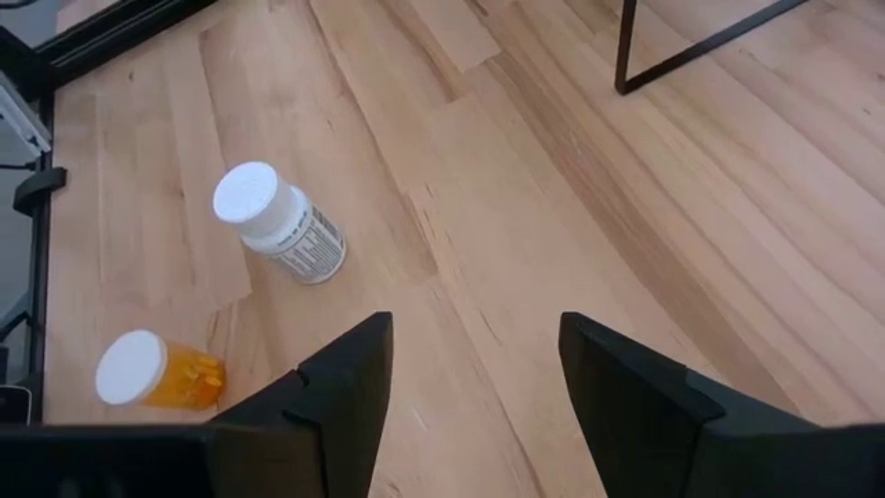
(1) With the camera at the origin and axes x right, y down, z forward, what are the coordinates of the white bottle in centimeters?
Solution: (-9.6, -1.4, 28.1)
